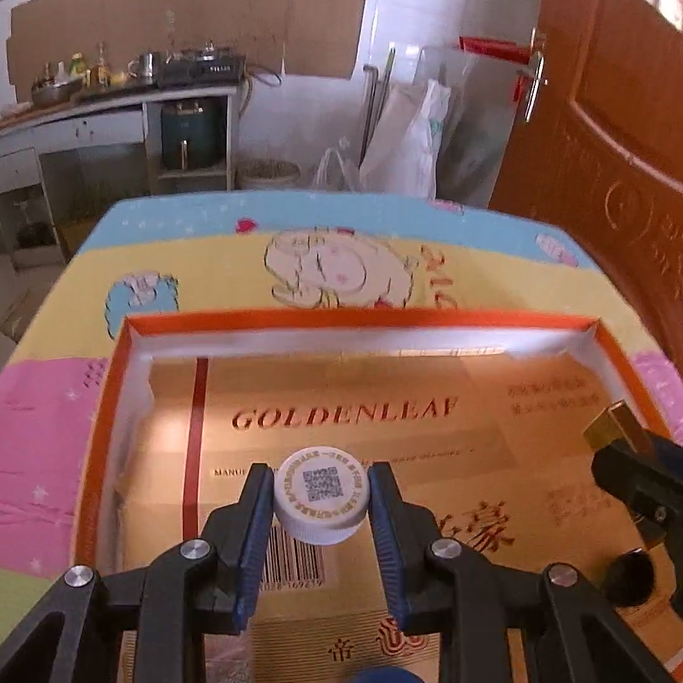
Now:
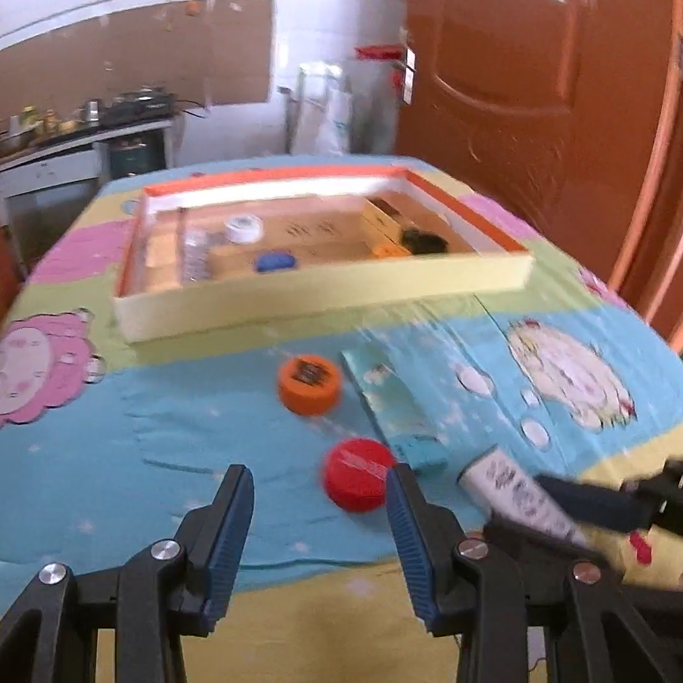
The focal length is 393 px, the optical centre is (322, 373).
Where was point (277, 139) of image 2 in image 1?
[356, 123]
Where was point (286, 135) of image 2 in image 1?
[366, 118]
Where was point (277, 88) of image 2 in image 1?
[362, 65]
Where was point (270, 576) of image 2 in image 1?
out of view
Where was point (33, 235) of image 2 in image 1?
[69, 195]
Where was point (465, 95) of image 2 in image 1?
[610, 137]
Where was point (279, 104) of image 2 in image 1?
[362, 83]
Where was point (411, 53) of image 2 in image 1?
[542, 63]
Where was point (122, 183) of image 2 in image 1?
[131, 213]
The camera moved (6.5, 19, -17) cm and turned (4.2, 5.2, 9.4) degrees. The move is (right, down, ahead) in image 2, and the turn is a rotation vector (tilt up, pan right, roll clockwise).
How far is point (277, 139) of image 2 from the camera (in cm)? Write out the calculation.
Same point in image 1: (356, 123)
Lens distortion: too large to triangulate
Estimated depth ≈ 186.9 cm
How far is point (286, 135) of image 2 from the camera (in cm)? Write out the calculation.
Same point in image 1: (366, 118)
Lens distortion: too large to triangulate
Estimated depth ≈ 186.9 cm
